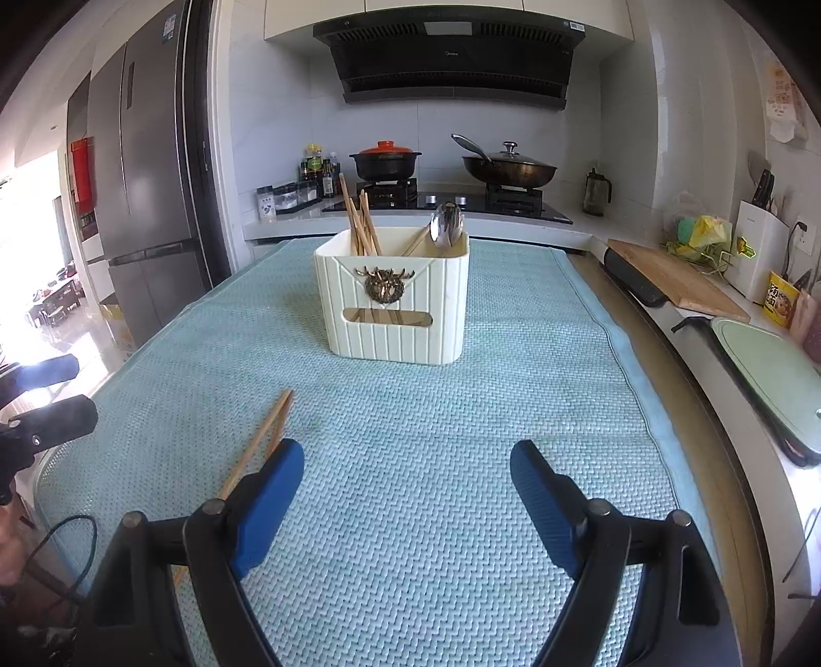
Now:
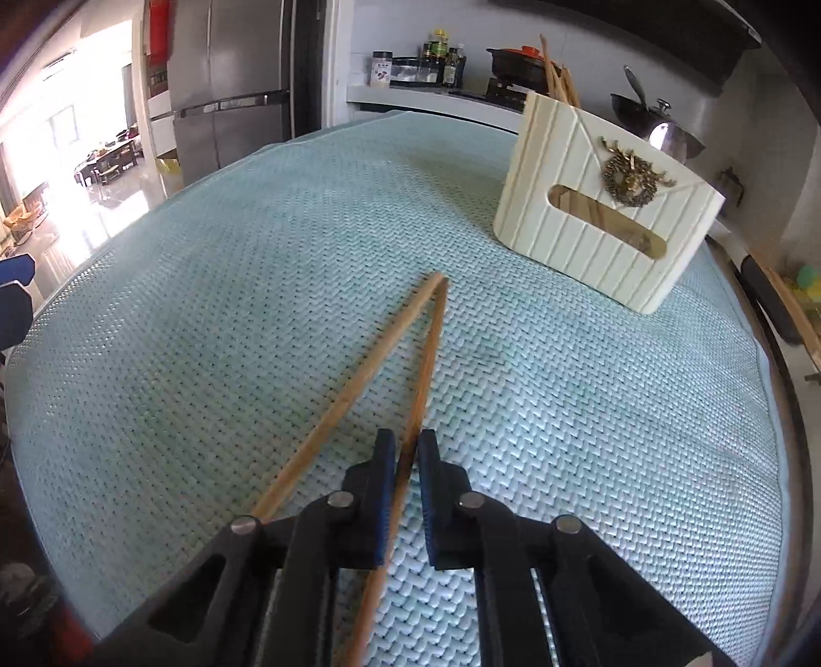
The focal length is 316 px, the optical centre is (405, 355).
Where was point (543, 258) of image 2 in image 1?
[360, 355]
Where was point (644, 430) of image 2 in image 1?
[428, 445]
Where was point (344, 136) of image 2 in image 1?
[241, 285]
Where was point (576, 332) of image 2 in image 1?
[375, 398]
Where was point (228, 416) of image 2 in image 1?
[191, 483]
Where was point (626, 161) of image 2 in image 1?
[375, 276]
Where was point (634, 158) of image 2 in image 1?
[379, 272]
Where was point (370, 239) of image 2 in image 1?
[254, 376]
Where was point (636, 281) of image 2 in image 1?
[424, 346]
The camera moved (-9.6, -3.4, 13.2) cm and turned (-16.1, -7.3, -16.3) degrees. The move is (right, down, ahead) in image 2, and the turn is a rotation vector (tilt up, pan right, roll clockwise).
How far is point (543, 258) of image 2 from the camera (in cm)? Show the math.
In image 1: (360, 355)
Lens distortion: too large to triangulate
Depth: about 21.6 cm
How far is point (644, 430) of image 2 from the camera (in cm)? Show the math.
In image 1: (428, 445)
Lens distortion: too large to triangulate
Depth: about 14.0 cm
